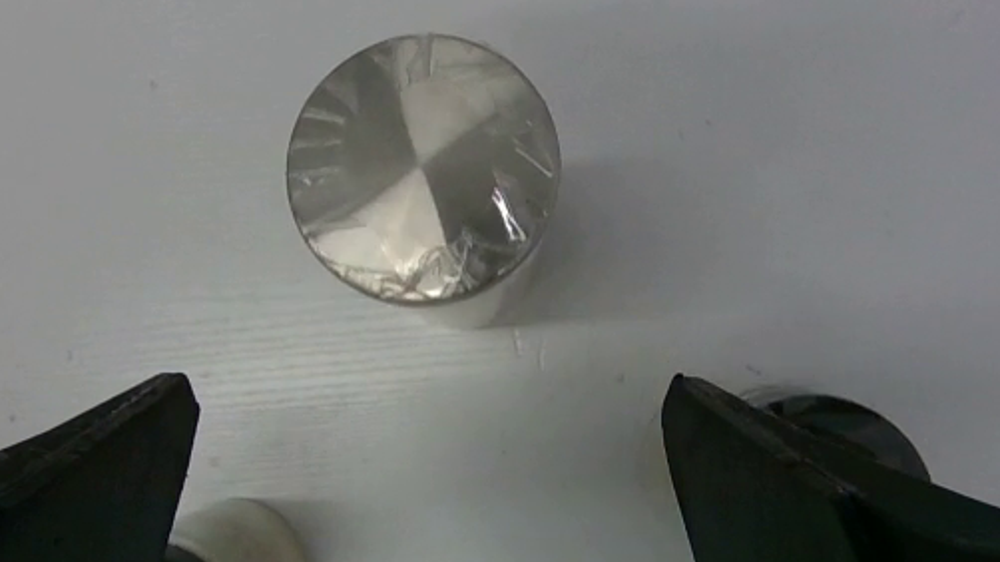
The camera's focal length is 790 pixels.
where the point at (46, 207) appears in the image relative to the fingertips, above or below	Above.
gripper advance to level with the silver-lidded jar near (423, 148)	0.07 m.
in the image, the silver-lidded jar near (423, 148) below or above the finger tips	Above.
